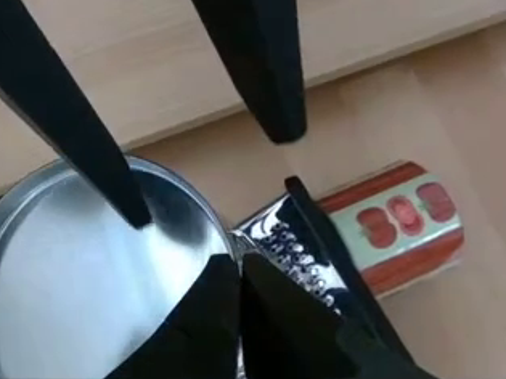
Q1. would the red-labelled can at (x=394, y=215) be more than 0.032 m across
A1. yes

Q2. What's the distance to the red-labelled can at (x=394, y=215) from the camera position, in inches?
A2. 9.7 in

